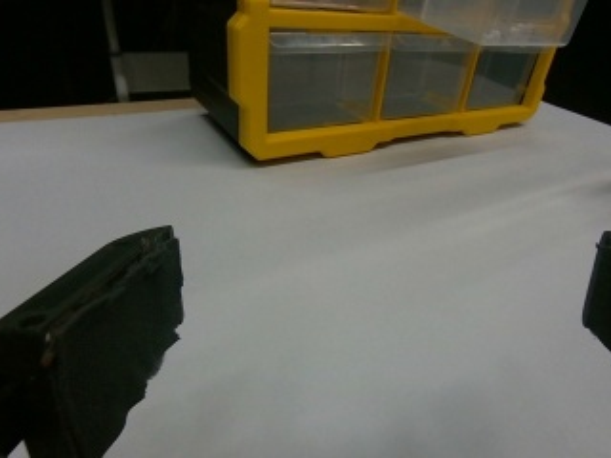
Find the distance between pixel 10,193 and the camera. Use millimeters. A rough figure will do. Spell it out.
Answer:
Two hundred ninety-four millimetres
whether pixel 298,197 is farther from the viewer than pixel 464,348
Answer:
Yep
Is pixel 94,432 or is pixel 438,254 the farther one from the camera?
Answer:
Pixel 438,254
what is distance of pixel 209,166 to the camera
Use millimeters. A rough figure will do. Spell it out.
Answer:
Three hundred forty-eight millimetres
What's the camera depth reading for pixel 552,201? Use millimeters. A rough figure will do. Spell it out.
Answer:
Three hundred forty-eight millimetres
